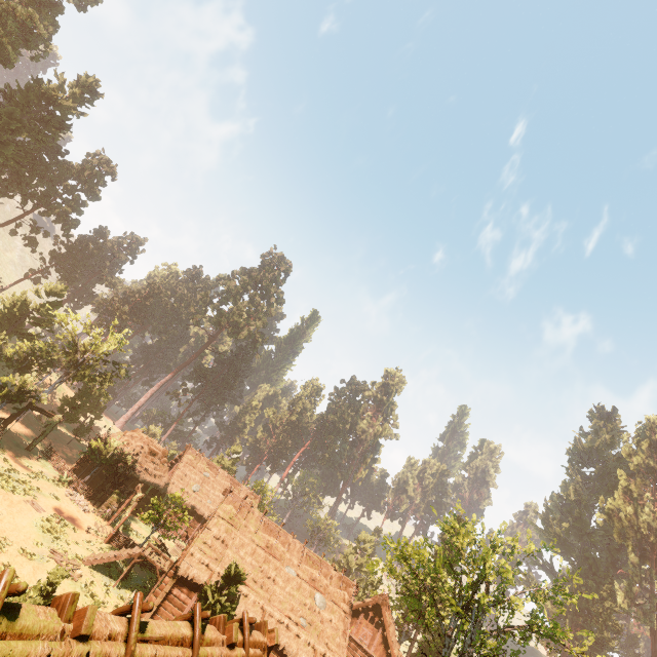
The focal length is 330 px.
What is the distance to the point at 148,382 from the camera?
3078 inches

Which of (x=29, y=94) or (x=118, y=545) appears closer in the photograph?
(x=118, y=545)

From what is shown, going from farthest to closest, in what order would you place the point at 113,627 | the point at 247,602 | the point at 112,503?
the point at 112,503, the point at 247,602, the point at 113,627

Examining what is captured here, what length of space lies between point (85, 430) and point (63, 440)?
268 centimetres

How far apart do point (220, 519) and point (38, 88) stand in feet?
189

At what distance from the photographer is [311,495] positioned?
249 ft

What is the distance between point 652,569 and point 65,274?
118 meters

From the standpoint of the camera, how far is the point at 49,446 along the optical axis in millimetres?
33594

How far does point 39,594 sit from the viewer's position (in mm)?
12766

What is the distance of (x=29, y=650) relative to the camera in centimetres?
407

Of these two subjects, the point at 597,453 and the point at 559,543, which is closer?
the point at 559,543

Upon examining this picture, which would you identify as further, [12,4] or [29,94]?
[29,94]

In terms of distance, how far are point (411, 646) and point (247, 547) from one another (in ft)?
136

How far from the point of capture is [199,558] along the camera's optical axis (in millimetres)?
20906

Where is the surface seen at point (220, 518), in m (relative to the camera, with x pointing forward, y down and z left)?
(23.86, 13.83, 7.87)

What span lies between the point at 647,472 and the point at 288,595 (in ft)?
263

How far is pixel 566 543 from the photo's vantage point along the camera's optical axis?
70.6 m

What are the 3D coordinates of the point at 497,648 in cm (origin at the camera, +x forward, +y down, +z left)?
(2175, 2117, -1118)

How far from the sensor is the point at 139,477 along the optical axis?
34.0m

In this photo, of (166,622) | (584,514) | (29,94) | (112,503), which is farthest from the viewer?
(584,514)

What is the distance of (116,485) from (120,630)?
31225 mm

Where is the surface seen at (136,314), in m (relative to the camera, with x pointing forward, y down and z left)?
(67.19, -2.83, 39.37)

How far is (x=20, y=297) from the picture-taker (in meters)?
40.8
